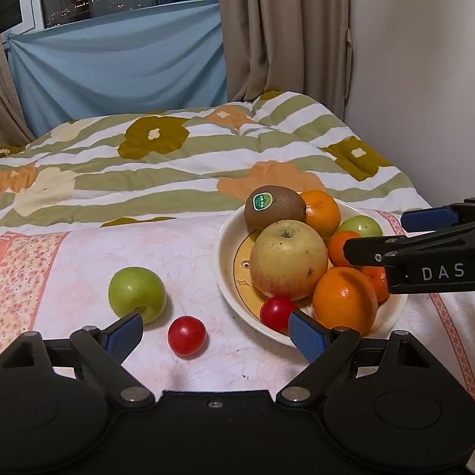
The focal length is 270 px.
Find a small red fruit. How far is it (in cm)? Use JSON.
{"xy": [187, 335], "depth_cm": 21.3}
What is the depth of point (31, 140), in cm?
116.5
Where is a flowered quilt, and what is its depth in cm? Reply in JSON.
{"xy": [154, 164], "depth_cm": 77.2}
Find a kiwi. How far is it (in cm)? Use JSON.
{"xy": [275, 212], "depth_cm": 25.8}
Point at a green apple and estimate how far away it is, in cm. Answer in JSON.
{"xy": [137, 294], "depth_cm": 22.0}
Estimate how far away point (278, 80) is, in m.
1.002
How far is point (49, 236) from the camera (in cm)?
34.5
